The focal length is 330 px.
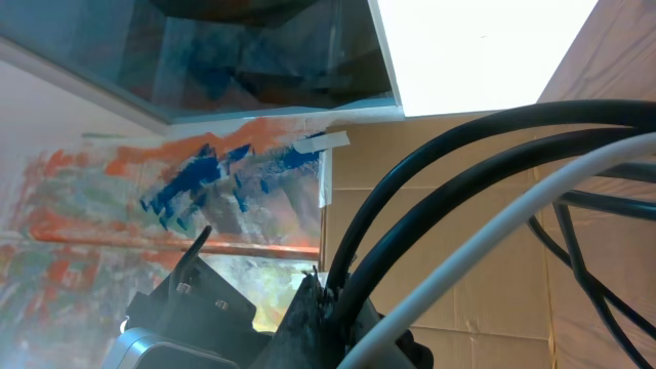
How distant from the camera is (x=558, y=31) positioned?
621 mm

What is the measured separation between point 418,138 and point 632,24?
1.909 ft

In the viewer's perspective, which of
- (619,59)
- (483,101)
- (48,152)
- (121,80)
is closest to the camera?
(619,59)

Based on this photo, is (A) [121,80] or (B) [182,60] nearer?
(B) [182,60]

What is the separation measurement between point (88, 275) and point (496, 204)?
4.829 feet

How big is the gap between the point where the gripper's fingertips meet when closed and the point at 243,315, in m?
0.135

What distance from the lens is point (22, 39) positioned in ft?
3.074

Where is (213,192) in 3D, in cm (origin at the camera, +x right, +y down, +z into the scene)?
(-41.0, 3.5, 122.8)

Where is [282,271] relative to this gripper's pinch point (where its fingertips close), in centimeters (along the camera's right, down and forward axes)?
(-13.6, 24.9, 97.4)

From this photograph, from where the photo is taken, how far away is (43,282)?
4.469 feet

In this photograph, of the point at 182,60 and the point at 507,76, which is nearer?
the point at 507,76

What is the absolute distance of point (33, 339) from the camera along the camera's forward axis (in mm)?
1299

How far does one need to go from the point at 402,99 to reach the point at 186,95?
2.716 feet

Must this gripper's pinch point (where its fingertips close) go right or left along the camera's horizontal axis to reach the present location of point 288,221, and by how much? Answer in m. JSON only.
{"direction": "left", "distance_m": 0.120}

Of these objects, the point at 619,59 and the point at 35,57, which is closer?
the point at 619,59

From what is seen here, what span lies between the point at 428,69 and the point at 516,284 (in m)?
0.584

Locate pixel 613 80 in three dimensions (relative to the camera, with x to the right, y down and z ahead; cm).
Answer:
(43.7, -15.5, 49.9)

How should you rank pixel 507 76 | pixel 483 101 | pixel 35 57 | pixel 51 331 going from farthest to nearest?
1. pixel 51 331
2. pixel 35 57
3. pixel 483 101
4. pixel 507 76

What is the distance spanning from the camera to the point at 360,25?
80.8 cm

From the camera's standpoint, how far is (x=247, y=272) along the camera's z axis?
1110 mm

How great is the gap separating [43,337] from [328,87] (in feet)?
4.769

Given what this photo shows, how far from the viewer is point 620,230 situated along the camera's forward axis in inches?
19.14

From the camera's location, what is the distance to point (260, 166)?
1187 mm

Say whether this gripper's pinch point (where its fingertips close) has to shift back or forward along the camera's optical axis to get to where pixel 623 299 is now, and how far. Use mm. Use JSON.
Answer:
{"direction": "forward", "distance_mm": 389}

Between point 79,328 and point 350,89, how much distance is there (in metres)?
1.330

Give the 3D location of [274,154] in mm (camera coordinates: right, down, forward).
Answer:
(-179, -101, 1180)

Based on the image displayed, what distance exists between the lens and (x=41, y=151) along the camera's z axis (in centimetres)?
160.0
